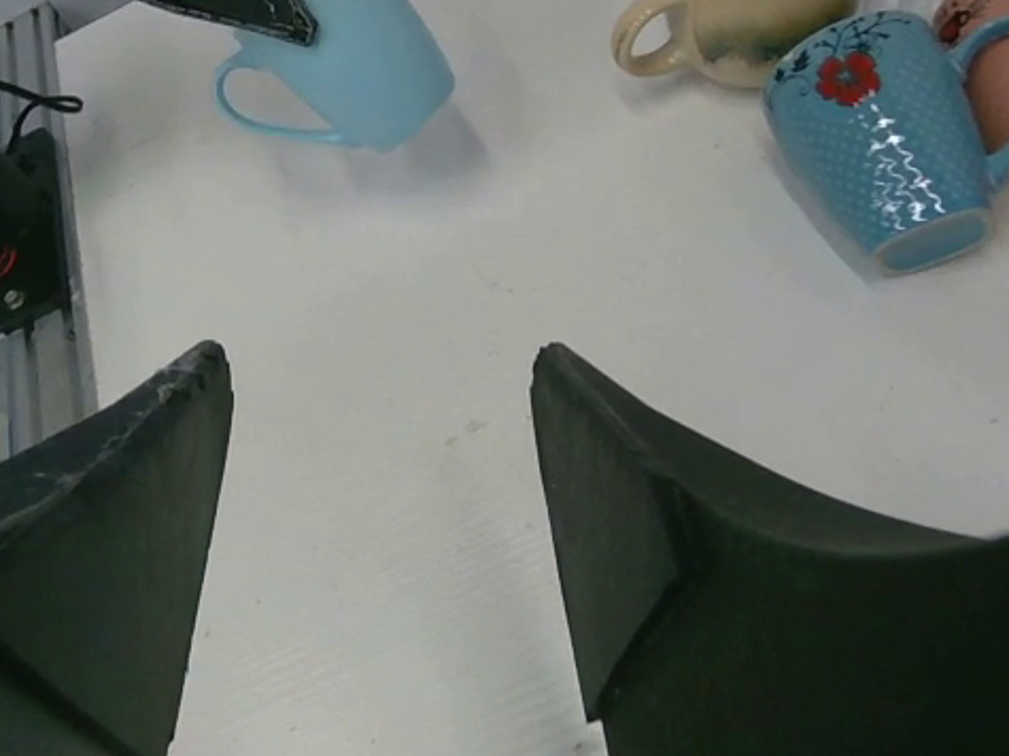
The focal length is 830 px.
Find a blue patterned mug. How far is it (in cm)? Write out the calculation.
Location: (865, 100)
Opposite edges: (909, 271), (917, 18)
Size in the image = sqrt((917 - 909)^2 + (271 - 18)^2) = 253 px
Actual size: about 11.6 cm
Distance = focal length * actual size / size in the image = 830 * 11.6 / 253 = 38.1 cm
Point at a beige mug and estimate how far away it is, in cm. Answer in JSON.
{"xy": [738, 5], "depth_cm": 42.2}
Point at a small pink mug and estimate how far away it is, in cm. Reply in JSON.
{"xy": [1007, 79], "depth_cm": 37.2}
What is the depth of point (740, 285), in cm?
41.6
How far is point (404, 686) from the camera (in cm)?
35.8
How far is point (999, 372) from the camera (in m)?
0.35
